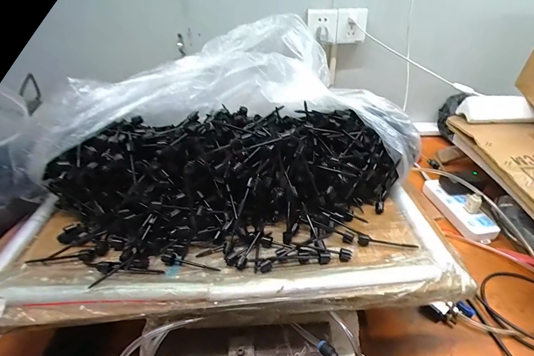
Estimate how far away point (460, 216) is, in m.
0.679
